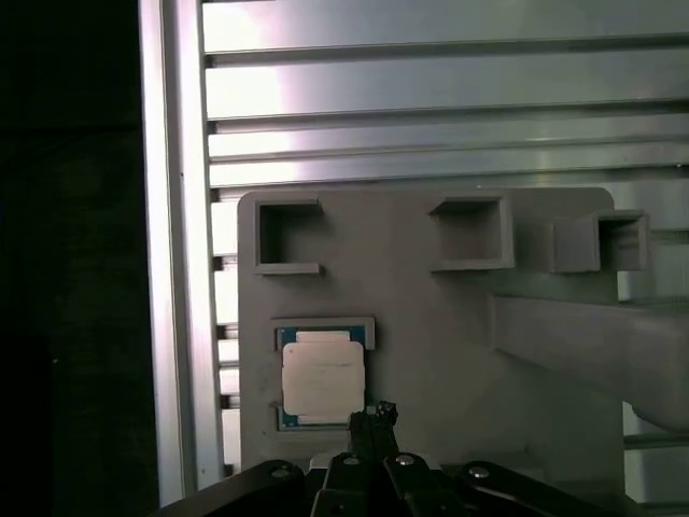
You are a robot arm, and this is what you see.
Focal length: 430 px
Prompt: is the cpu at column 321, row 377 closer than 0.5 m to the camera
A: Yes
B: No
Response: A: Yes

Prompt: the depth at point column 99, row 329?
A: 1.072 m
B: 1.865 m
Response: A: 1.072 m

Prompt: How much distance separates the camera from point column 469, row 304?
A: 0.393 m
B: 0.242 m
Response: B: 0.242 m

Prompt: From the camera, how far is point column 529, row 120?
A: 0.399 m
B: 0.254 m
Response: B: 0.254 m

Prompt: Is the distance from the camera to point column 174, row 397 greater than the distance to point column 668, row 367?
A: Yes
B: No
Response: A: Yes

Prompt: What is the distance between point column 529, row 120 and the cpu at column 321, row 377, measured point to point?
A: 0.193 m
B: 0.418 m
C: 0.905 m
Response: A: 0.193 m

